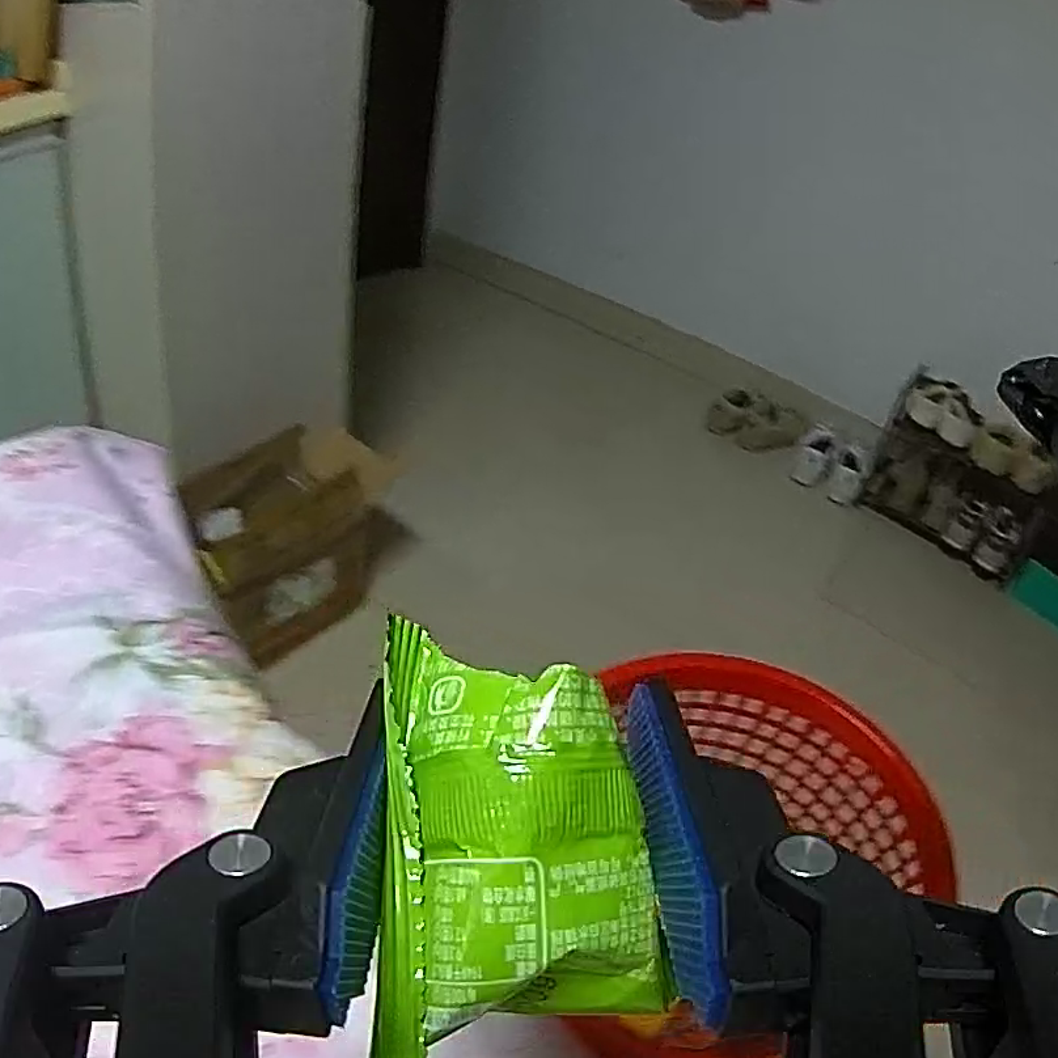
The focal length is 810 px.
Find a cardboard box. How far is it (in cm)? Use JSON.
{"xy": [278, 516], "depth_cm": 107.3}
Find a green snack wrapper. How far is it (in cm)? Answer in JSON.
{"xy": [517, 871], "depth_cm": 8.9}
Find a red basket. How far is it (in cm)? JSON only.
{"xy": [838, 775], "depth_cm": 36.3}
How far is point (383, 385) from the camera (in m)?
1.840
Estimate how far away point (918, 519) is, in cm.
160.4
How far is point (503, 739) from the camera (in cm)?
9.7
